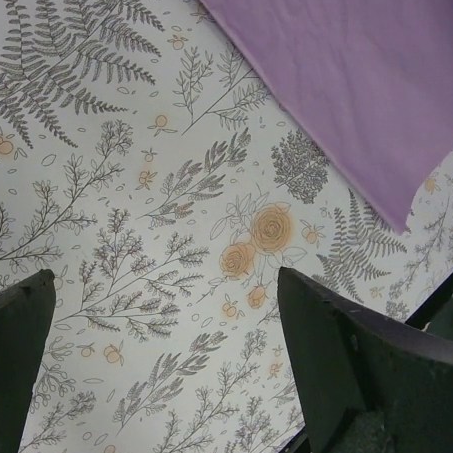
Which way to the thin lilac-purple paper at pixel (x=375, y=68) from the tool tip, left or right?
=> right
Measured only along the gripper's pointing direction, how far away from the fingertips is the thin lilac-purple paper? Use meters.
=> 0.255
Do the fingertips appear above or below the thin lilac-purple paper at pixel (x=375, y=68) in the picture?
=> below
